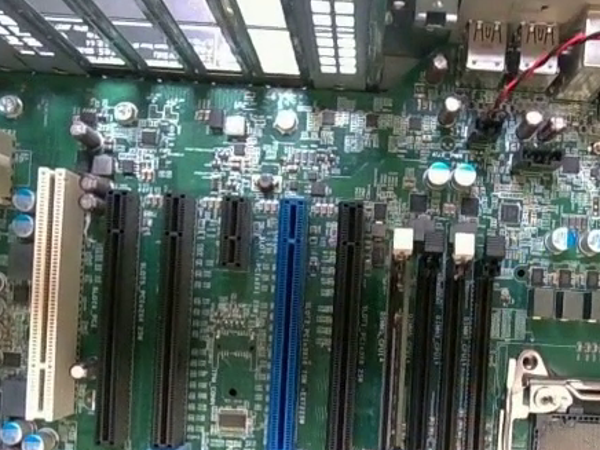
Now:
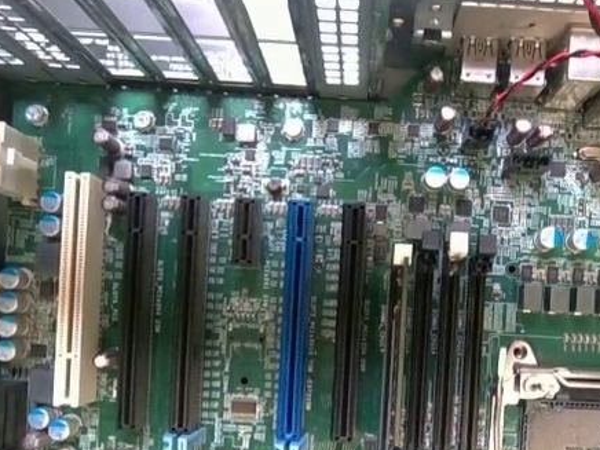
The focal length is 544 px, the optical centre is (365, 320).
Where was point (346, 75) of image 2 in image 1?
[342, 62]
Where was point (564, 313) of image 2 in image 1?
[578, 320]
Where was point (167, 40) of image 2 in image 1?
[148, 26]
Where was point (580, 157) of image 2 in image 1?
[594, 152]
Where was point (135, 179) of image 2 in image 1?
[116, 176]
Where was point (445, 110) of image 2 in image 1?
[449, 101]
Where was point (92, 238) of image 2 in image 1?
[69, 239]
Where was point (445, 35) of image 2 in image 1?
[450, 18]
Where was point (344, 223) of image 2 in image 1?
[340, 223]
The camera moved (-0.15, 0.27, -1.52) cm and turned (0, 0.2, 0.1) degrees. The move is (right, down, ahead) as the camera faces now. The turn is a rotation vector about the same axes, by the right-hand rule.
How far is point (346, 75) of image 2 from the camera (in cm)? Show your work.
In image 1: (342, 62)
Lens distortion: small
Corrected for the turn = (342, 62) rotated by (0, -0.2, -0.1) degrees = (340, 62)
Parallax in y = 62 - 75 = -13 px
Pixels from centre = 62 - 320 = -258 px
Depth = (focal length * move down - pixels from centre * move ahead) / parallax = (544 * 0.27 - (-258) * (-1.52)) / (-13) = (146.88 - 392.16) / (-13) = -245.28 / (-13) = 18.9 cm
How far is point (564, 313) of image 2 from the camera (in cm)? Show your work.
In image 1: (578, 320)
Lens distortion: small
Corrected for the turn = (578, 320) rotated by (0, -0.2, -0.1) degrees = (576, 320)
Parallax in x = 576 - 564 = 12 px
Pixels from centre = 576 - 365 = 211 px
Depth = (focal length * move right - pixels from centre * move ahead) / parallax = (544 * (-0.15) - 211 * (-1.52)) / 12 = (-81.6 - (-320.72)) / 12 = 239.12 / 12 = 19.9 cm
